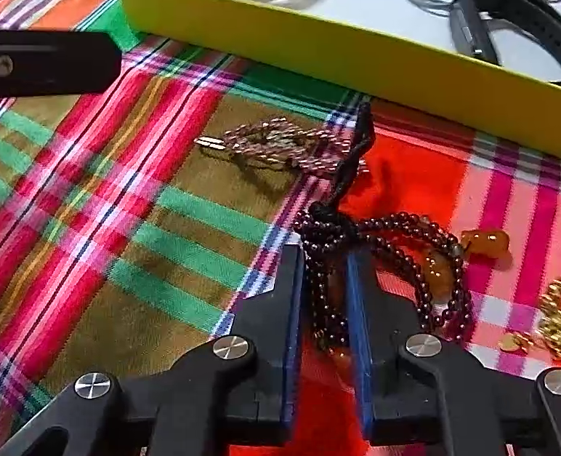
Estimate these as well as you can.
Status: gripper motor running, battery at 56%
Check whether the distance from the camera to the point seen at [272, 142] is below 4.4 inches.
nope
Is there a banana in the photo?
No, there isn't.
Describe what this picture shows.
Black gripper fingers reach toward a dark beaded strand on a colorful plaid cloth, with other beaded items and a yellow-edged object nearby.
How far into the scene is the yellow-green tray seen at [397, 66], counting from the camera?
5.5 inches
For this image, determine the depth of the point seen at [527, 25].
6.3 inches
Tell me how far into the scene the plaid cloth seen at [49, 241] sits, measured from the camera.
5.9 inches
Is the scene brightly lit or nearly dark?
Brightly lit
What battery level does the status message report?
The battery level is 56%.
